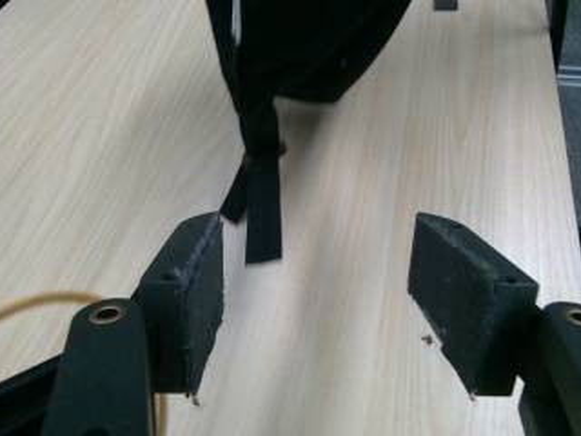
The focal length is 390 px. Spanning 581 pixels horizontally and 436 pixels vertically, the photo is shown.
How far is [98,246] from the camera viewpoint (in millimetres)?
265

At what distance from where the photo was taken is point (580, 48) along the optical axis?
1.263m

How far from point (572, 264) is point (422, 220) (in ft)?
0.593

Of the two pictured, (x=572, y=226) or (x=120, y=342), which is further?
(x=572, y=226)

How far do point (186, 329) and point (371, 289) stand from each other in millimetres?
170

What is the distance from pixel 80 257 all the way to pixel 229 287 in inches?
4.28

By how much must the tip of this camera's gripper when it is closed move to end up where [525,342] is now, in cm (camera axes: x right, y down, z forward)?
(3.6, 1.7, -3.9)

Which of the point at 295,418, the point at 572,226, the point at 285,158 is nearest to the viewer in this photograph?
the point at 295,418

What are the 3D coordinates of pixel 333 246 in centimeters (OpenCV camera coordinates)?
(2.7, 1.8, 24.6)

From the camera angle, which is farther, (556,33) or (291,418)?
(556,33)

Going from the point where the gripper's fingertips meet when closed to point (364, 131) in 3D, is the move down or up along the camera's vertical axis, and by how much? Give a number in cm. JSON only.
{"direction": "up", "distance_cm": 7.1}

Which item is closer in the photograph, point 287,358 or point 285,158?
point 287,358

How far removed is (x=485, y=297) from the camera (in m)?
0.074

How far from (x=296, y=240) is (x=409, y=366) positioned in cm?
9.7

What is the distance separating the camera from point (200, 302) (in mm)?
80

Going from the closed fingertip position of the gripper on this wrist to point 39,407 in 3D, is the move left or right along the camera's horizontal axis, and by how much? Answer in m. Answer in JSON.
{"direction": "left", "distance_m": 0.050}

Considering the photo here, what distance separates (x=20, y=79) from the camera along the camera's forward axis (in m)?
0.384

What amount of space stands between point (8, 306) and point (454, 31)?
406mm

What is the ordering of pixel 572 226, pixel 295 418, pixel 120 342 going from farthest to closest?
pixel 572 226, pixel 295 418, pixel 120 342

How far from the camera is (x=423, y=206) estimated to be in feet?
0.833

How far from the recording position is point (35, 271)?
25.9 cm

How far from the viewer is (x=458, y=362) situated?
0.083m

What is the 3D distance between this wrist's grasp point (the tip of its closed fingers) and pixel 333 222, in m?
0.144

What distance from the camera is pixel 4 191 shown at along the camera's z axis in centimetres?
30.3

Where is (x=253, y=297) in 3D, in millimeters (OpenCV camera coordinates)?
(-22, 47, 233)

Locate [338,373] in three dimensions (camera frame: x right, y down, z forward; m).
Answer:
(0.025, 0.081, 0.206)

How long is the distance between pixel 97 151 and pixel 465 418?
0.311m
